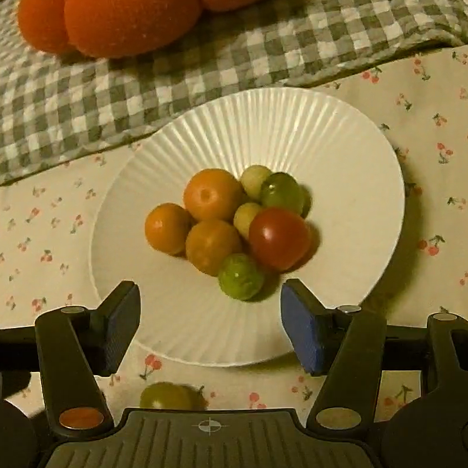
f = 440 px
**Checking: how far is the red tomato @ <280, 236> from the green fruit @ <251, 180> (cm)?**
They're about 6.0 centimeters apart.

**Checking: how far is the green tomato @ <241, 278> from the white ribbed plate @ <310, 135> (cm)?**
They're about 12.3 centimeters apart.

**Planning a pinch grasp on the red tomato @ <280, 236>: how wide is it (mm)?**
Something like 38 millimeters.

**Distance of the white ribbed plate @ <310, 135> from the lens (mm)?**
Looks like 312 millimeters.

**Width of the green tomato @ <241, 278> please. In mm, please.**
My estimate is 26 millimeters.

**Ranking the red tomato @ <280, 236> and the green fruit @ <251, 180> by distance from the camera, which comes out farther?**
The green fruit, it's more distant.

